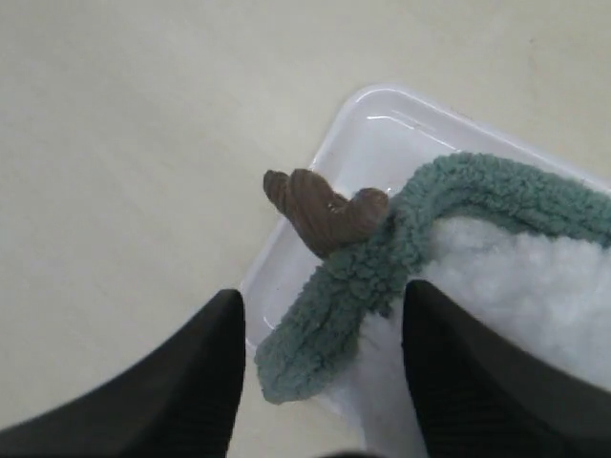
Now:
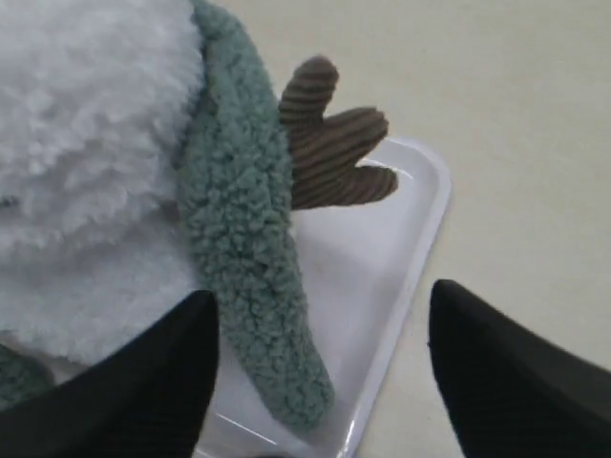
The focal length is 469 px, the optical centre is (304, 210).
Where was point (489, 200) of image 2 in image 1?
out of view
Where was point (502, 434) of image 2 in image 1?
on the gripper
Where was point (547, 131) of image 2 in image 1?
out of view
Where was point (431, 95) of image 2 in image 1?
out of view
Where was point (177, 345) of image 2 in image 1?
on the gripper
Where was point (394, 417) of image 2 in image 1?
out of view
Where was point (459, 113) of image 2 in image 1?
out of view
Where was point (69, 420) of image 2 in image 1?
on the gripper
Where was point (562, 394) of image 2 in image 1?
on the gripper
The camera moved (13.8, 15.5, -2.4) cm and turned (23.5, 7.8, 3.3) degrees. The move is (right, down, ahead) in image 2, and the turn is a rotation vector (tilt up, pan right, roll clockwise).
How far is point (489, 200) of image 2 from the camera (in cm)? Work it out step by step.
In image 1: out of view, so can't triangulate
Depth by eye ≈ 26.7 cm
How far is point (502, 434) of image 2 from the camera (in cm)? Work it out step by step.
In image 1: it moves with the camera, so can't triangulate
Depth by eye ≈ 8.0 cm
